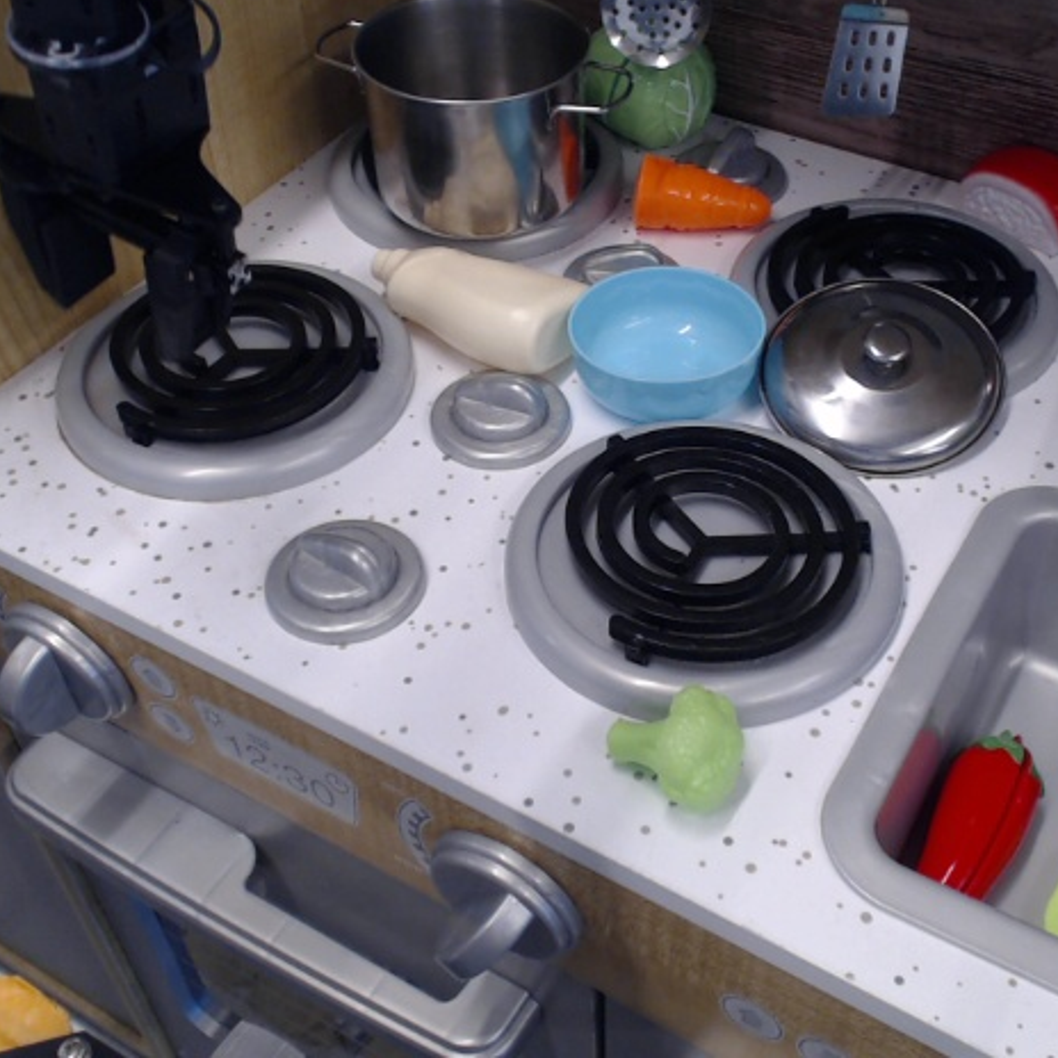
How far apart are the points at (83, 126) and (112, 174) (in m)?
0.016
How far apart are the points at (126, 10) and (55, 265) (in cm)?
10.8
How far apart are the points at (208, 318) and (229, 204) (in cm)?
5.7
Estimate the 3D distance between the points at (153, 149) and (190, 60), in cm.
2.9
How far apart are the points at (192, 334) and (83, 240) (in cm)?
6.1
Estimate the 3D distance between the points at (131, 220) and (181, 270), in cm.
2.9
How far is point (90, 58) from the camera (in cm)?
38.6
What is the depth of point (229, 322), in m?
0.472
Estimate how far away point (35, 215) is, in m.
0.448
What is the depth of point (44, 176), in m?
0.449
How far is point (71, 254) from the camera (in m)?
0.471
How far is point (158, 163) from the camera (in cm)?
43.1
